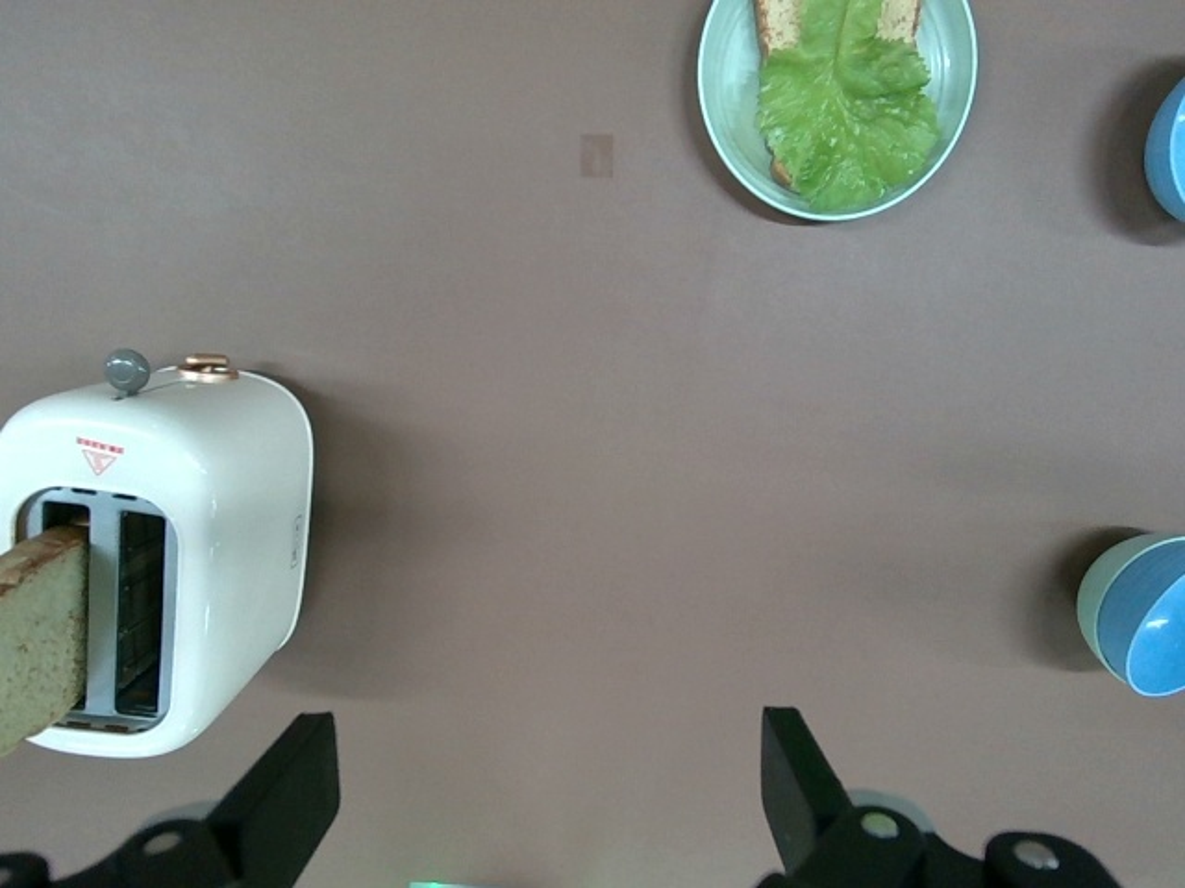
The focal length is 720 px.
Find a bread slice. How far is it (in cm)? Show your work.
Position in the image: (43, 629)
Edge pixels: (43, 533), (43, 729)
Size in the image = 729 - 533 = 196 px
Real size: about 11.4 cm
Distance from the camera = focal length * real size / size in the image = 720 * 11.4 / 196 = 41.9 cm
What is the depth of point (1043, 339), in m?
0.57
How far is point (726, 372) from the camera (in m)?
0.56
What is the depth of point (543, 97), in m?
0.51
